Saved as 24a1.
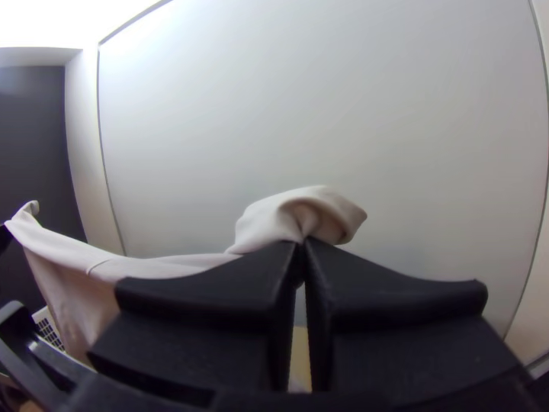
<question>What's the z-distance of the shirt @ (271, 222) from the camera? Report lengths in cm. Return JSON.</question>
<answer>{"result_cm": 10.8}</answer>
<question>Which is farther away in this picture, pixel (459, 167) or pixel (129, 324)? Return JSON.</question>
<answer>{"result": "pixel (459, 167)"}</answer>
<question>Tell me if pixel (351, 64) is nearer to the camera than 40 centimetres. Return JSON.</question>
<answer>{"result": false}</answer>
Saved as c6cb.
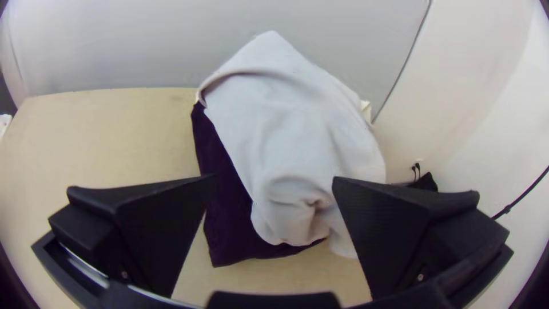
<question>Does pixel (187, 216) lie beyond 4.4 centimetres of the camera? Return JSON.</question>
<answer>{"result": true}</answer>
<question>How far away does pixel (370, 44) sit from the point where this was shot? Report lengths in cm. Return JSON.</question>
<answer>{"result_cm": 45.8}</answer>
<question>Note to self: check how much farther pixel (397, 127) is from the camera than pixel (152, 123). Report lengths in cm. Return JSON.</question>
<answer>{"result_cm": 40.6}</answer>
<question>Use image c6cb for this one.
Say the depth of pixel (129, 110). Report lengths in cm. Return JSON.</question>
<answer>{"result_cm": 32.4}</answer>
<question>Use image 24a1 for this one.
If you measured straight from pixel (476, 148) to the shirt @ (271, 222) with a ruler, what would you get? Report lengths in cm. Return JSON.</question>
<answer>{"result_cm": 72.4}</answer>
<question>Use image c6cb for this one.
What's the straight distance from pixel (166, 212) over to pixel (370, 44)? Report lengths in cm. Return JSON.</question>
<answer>{"result_cm": 56.7}</answer>
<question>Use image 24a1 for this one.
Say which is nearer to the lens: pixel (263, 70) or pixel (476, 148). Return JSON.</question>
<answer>{"result": "pixel (476, 148)"}</answer>
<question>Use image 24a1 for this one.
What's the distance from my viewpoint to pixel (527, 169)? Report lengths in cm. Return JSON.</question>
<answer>{"result_cm": 49.4}</answer>
